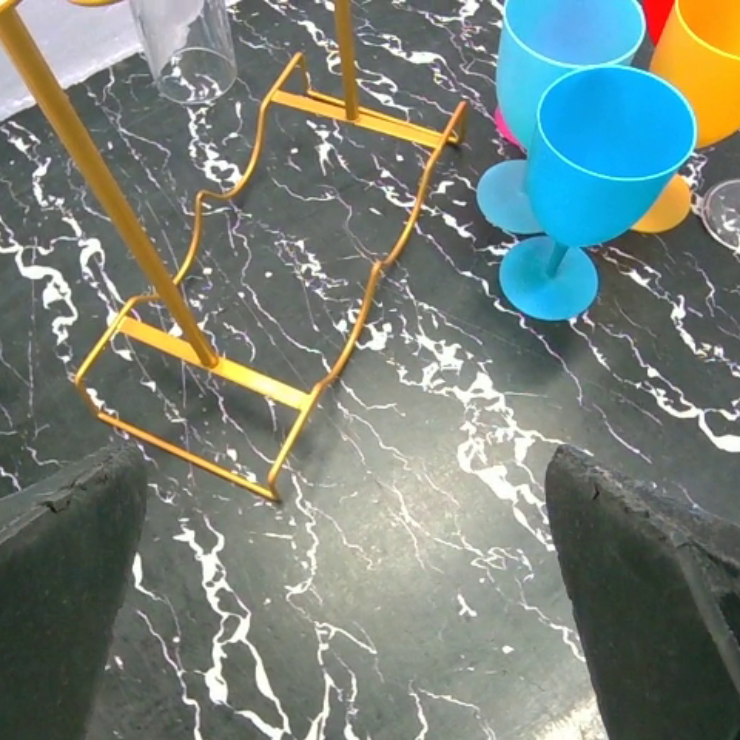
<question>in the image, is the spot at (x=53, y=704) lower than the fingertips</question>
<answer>yes</answer>
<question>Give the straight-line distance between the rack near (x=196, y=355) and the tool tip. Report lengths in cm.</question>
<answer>30.7</answer>
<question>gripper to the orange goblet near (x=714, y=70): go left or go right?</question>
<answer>right</answer>
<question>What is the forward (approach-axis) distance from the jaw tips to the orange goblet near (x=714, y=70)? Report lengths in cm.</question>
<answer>30.3</answer>
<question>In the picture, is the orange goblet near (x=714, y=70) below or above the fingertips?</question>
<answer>above</answer>
